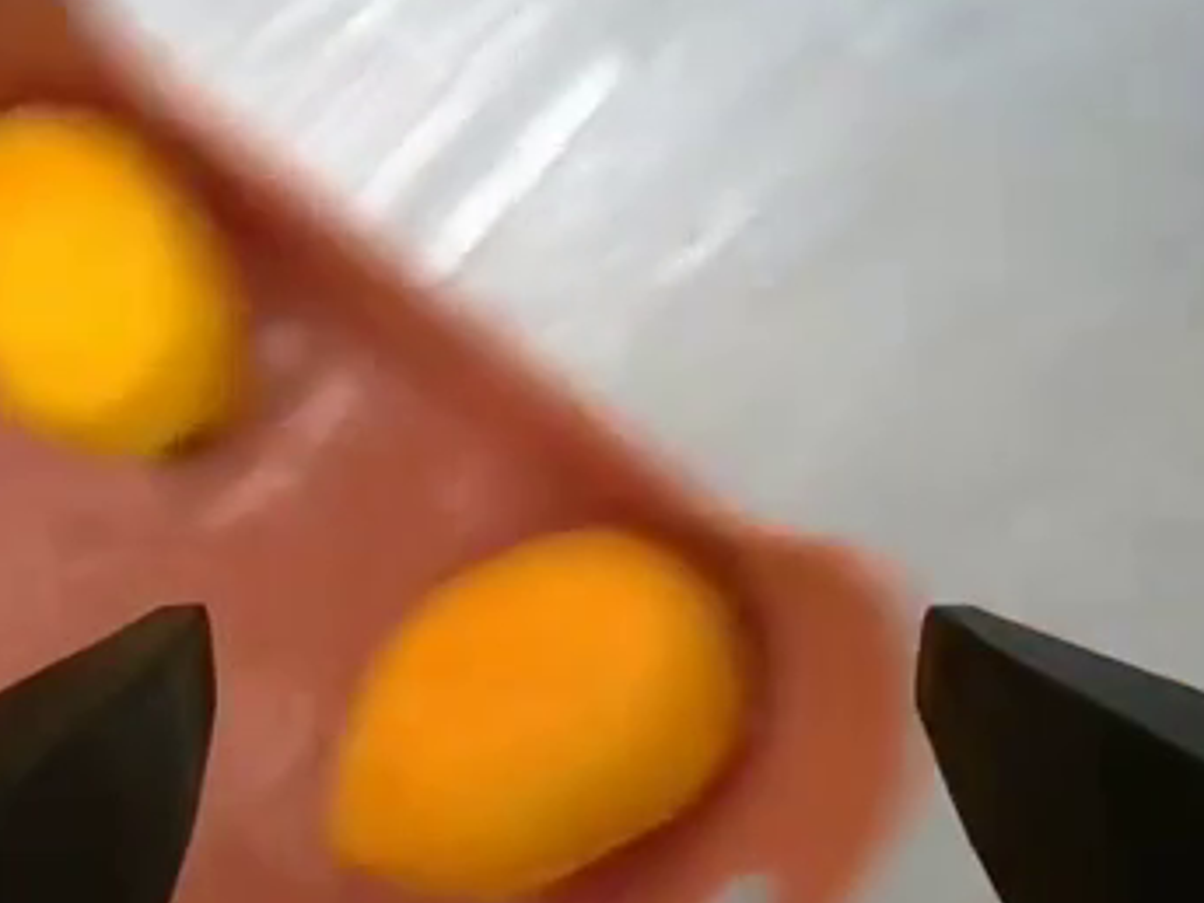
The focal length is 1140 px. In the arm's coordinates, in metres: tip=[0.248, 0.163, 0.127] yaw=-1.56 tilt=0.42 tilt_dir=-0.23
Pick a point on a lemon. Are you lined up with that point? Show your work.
Lemon: pixel (540, 733)
Spot straight below the gripper: (479, 624)
Gap right in the image ~ 0.009 m
Gap up in the image ~ -0.017 m
Image right, in the arm's axes = (cos(yaw), sin(yaw)) = (cos(-1.56), sin(-1.56)) = (0.011, -1.000)
Image up, in the arm's axes = (-sin(yaw), cos(yaw)) = (1.000, 0.011)
Move = gap right * image right + gap up * image up = 0.009 * (0.011, -1.000) + (-0.017) * (1.000, 0.011) = (-0.017, -0.009) m
Target = tip + move = (0.248, 0.163) + (-0.017, -0.009) = (0.231, 0.154) m
Distance to move = sqrt((-0.017)**2 + (-0.009)**2) = 0.019 m
Lined up (within 0.02 m)? 0.019 < 0.02, so yes
